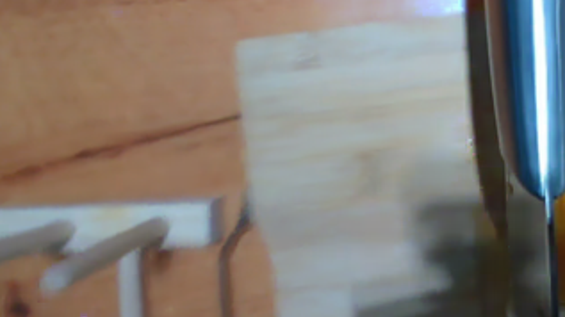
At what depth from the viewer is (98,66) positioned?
387 millimetres

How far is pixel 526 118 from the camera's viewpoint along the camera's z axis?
0.639 feet

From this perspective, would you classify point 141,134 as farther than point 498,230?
Yes

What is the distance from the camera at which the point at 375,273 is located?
351 mm

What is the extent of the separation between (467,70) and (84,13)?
0.178m

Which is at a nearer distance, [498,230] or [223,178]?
[498,230]

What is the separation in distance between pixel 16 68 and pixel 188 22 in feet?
0.272

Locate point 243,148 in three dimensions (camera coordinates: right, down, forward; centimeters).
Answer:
(-1.8, -0.5, 37.6)

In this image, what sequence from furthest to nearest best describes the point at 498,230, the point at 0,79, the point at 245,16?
1. the point at 0,79
2. the point at 245,16
3. the point at 498,230

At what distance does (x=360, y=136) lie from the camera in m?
0.349

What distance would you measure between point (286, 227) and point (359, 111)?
0.060m

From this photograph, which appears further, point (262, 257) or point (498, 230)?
point (262, 257)

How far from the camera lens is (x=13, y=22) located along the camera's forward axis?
0.394 metres

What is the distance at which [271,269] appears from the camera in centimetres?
37.6

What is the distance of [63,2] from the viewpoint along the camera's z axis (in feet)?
1.275

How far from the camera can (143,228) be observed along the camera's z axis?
344 mm

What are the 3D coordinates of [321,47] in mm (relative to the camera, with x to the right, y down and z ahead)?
(17, -48, 350)

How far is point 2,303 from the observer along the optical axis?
0.405 metres

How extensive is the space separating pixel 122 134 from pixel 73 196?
37 mm

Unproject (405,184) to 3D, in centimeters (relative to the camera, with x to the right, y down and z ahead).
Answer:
(5.3, 1.1, 34.6)

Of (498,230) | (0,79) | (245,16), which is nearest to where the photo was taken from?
(498,230)

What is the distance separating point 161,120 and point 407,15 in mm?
123

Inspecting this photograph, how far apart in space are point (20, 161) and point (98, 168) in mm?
37
